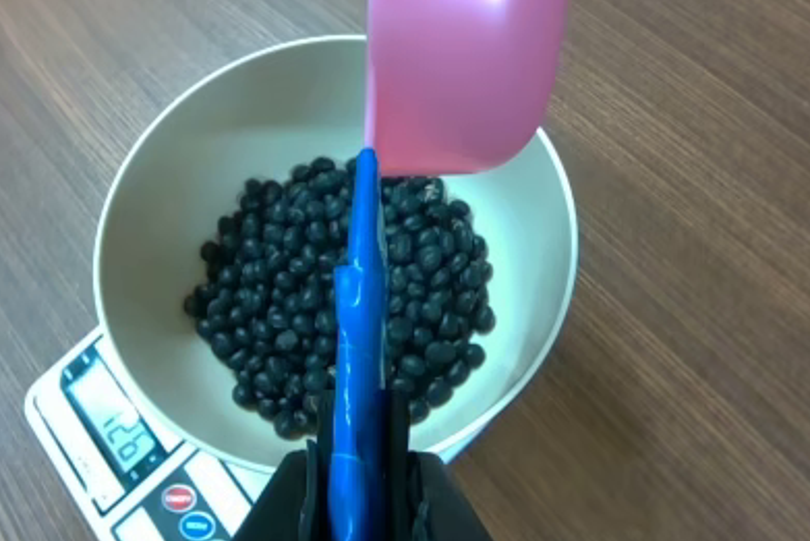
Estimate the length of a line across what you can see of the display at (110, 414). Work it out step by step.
True size: about 4.9 cm
Edge pixels: (85, 373), (140, 461)
Size in pixels = sqrt((140 - 85)^2 + (461 - 373)^2) = 104 px
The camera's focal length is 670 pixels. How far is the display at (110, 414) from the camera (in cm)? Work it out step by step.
Depth = focal length * true size / size in pixels = 670 * 4.9 / 104 = 31.6 cm
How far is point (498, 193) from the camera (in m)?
0.281
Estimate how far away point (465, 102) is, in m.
0.130
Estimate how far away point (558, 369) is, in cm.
30.4
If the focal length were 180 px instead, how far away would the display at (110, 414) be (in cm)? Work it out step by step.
Depth = focal length * true size / size in pixels = 180 * 4.9 / 104 = 8.5 cm
